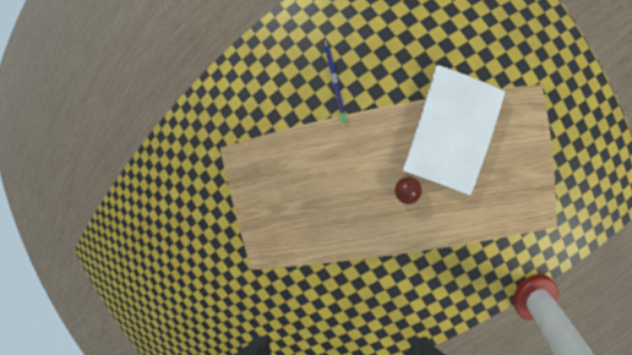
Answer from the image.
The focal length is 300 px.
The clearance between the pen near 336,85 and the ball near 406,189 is 124 millimetres.
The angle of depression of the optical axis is 72°.
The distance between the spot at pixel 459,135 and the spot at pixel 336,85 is 206 millimetres.
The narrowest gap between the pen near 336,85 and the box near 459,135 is 108 millimetres.
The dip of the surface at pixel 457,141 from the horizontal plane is 0°.
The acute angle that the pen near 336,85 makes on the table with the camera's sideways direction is 76°.
